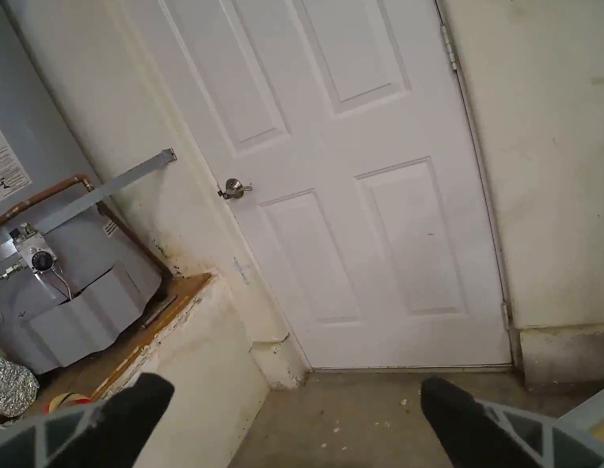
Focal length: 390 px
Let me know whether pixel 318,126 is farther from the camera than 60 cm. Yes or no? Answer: Yes.
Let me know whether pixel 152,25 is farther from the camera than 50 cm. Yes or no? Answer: Yes.
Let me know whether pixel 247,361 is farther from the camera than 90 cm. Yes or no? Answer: Yes.
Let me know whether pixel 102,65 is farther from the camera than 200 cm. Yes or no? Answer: No.
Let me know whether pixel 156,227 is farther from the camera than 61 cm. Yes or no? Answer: Yes.
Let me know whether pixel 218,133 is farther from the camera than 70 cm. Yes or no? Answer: Yes.
